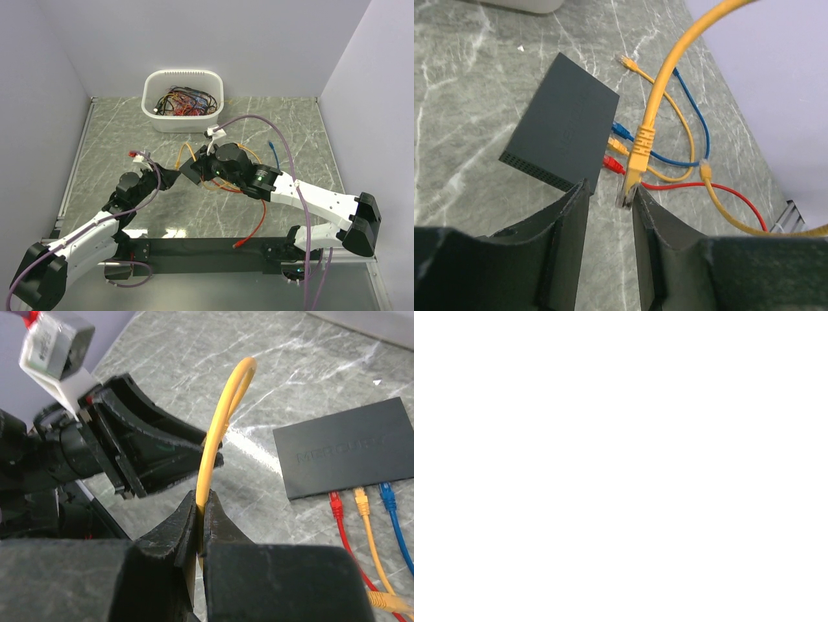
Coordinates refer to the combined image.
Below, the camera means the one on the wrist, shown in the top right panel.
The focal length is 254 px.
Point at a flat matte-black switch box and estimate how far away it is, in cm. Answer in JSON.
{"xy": [564, 126], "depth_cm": 28.0}
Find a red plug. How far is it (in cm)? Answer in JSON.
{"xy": [613, 165], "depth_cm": 31.6}
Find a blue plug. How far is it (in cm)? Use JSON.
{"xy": [620, 128], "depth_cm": 34.8}
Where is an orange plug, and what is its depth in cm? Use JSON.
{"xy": [618, 147], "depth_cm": 33.2}
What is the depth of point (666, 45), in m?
0.576
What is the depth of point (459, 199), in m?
0.214
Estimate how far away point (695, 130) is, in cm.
51.0
